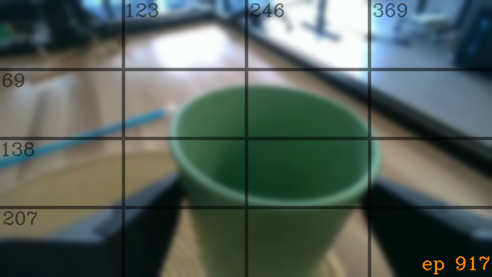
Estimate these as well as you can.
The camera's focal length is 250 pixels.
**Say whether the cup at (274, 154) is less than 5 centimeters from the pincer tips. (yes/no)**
Yes

